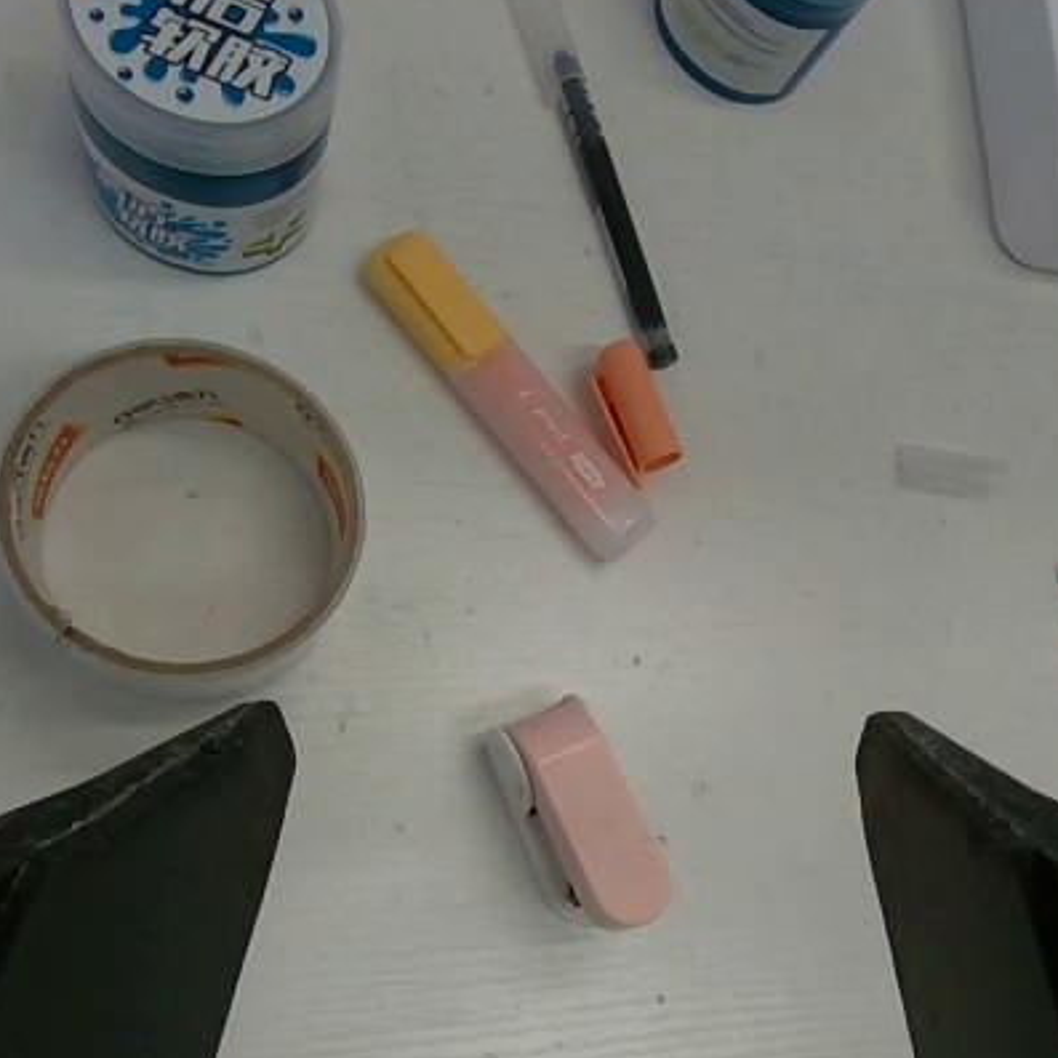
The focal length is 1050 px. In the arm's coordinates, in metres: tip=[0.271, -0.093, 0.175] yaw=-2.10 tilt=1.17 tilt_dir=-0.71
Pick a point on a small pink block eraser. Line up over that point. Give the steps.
Small pink block eraser: pixel (587, 822)
Going straight down, the gripper lands at: (379, 804)
Gap right in the image ≈ 0.048 m
Gap up in the image ≈ -0.005 m
Image right, in the arm's axes = (cos(yaw), sin(yaw)) = (cos(-2.10), sin(-2.10)) = (-0.505, -0.863)
Image up, in the arm's axes = (-sin(yaw), cos(yaw)) = (0.863, -0.505)
Move = gap right · image right + gap up · image up = 0.048 · (-0.505, -0.863) + (-0.005) · (0.863, -0.505) = (-0.029, -0.039) m
New position = tip + move = (0.271, -0.093) + (-0.029, -0.039) = (0.242, -0.132) m
Distance to move = √((-0.029)² + (-0.039)²) = 0.049 m
Lined up already (within 0.02 m)? 0.049 ≥ 0.02, so no
